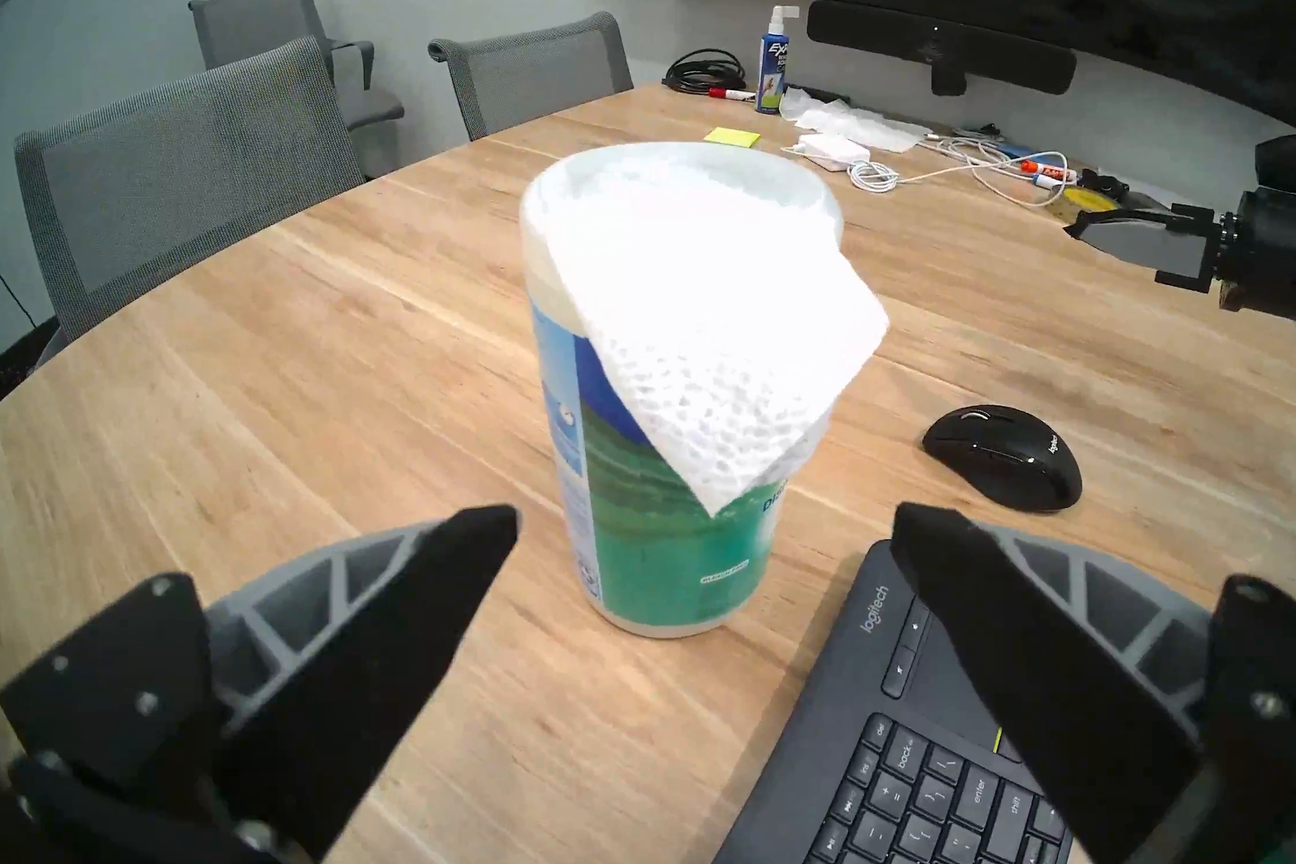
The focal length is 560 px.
Let me know the length of the black mouse located at (x=1007, y=453). (in m) Round it. Use a full sentence.

Along its longest axis, the black mouse located at (x=1007, y=453) measures 0.10 m.

Depth-wise, the keyboard located at (x=893, y=821) or the white disinfecting wipe located at (x=727, y=316): which comes first? Use a full sentence.

In the depth comparison of the keyboard located at (x=893, y=821) and the white disinfecting wipe located at (x=727, y=316), the closer one is the white disinfecting wipe.

How far is the black mouse located at (x=1007, y=453) from me, looking through this camera, in m? Round it. Use a full sentence.

The black mouse located at (x=1007, y=453) appears at a camera distance of 0.35 m.

Give me the direct distance from the keyboard located at (x=893, y=821) to the white disinfecting wipe located at (x=727, y=316). (in m) Round it. Use a full sentence.

The actual distance between the keyboard located at (x=893, y=821) and the white disinfecting wipe located at (x=727, y=316) is close to 0.22 m.

